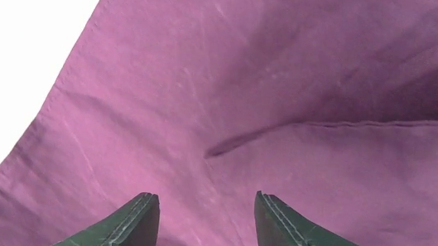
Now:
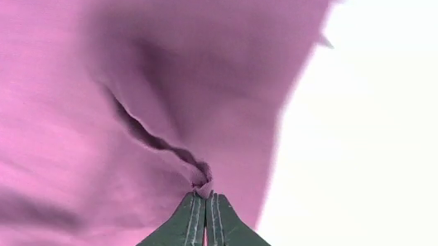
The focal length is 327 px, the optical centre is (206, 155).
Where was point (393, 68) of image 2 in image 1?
out of view
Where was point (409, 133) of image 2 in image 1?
out of view
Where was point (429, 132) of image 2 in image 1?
out of view
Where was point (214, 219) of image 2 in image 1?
on the gripper
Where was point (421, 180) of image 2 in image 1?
out of view
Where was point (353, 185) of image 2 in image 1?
out of view
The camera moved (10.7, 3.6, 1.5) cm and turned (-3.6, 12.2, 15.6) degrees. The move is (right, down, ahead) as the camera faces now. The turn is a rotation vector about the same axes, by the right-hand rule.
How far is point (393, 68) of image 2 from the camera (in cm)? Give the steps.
In image 1: out of view, so can't triangulate
Estimated depth ≈ 22.0 cm
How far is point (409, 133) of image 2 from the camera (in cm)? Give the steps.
In image 1: out of view, so can't triangulate
Estimated depth ≈ 25.0 cm
